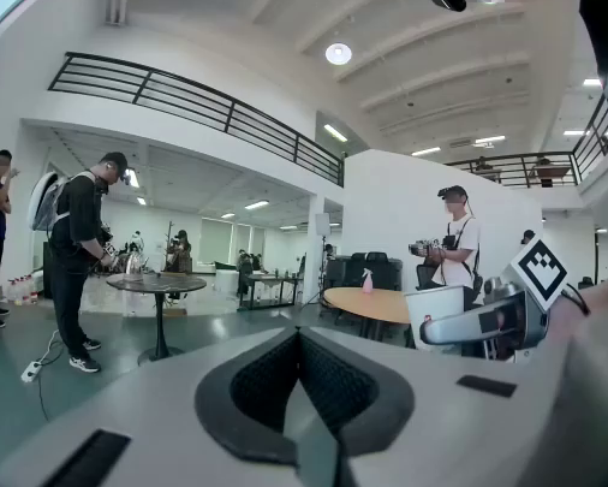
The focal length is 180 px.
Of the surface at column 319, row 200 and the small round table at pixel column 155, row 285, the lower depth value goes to the small round table at pixel column 155, row 285.
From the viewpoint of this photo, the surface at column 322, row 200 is 2.15m away.
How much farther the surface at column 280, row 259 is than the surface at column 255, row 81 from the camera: 2.12m.
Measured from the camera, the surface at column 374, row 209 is 2.12m away.
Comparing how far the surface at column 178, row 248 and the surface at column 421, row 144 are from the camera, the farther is the surface at column 421, row 144.
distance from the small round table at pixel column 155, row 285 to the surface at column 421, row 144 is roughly 5.02m
